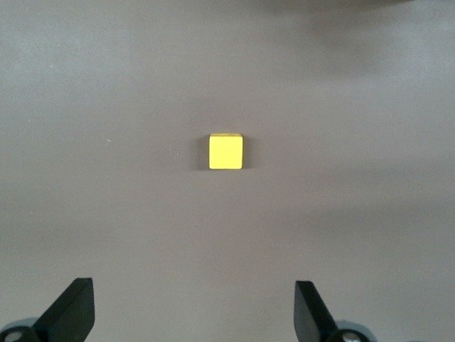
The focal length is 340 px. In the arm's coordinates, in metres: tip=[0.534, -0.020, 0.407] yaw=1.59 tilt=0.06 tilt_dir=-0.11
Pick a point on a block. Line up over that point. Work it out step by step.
Block: at (226, 151)
Going straight down, the gripper lands at: (212, 163)
Offset right in the picture ≈ 0.021 m
Offset up in the picture ≈ 0.019 m
Picture right, in the arm's axes = (cos(yaw), sin(yaw)) = (cos(1.59), sin(1.59)) = (-0.019, 1.000)
Picture up, in the arm's axes = (-sin(yaw), cos(yaw)) = (-1.000, -0.019)
Move = offset right × picture right + offset up × picture up = 0.021 × (-0.019, 1.000) + 0.019 × (-1.000, -0.019) = (-0.019, 0.021) m
Goal = tip + move = (0.534, -0.020) + (-0.019, 0.021) = (0.515, 0.001) m
Length of the move = √((-0.019)² + 0.021²) = 0.028 m
Lined up before the move (within 0.02 m)? 0.028 ≥ 0.02, so no
